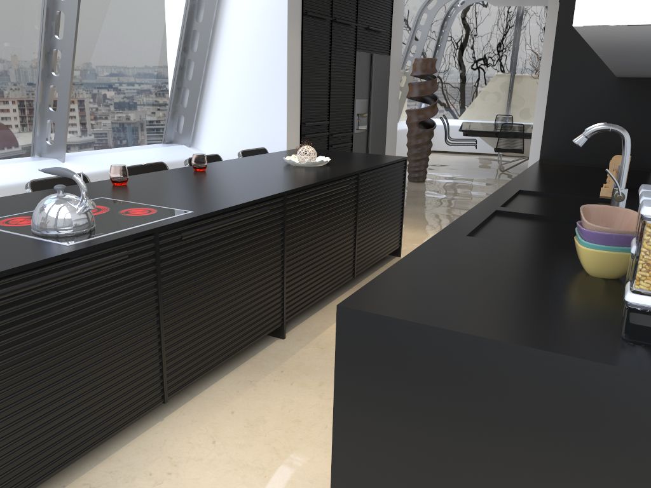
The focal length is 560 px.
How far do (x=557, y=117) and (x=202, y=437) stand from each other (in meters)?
3.70

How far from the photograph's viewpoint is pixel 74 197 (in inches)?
82.4

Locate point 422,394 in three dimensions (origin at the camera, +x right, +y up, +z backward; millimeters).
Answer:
(240, -372, -1395)

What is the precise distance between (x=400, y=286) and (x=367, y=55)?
230 inches

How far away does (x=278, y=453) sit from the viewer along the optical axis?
2221 mm

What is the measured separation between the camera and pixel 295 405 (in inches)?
101

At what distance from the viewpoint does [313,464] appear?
216 cm

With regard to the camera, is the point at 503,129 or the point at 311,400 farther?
the point at 503,129

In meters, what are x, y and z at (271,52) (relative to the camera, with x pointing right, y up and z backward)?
(-0.52, 1.87, -5.49)

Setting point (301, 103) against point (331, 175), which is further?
point (301, 103)

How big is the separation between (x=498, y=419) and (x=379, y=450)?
13.6 inches

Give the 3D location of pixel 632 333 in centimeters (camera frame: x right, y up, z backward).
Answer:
(69, -20, -127)

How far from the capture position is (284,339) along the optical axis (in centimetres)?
321

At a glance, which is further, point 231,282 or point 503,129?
point 503,129

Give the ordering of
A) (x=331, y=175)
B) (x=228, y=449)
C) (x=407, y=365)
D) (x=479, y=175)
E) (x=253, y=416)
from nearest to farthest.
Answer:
1. (x=407, y=365)
2. (x=228, y=449)
3. (x=253, y=416)
4. (x=331, y=175)
5. (x=479, y=175)

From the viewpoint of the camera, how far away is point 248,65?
5654mm

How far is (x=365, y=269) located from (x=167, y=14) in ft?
10.9

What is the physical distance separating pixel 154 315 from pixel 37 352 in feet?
1.70

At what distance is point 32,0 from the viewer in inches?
170

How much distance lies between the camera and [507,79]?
39.9 ft

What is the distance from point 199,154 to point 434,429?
2670 mm

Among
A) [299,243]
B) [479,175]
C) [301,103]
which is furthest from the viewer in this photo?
[479,175]

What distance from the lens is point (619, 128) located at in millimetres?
2373
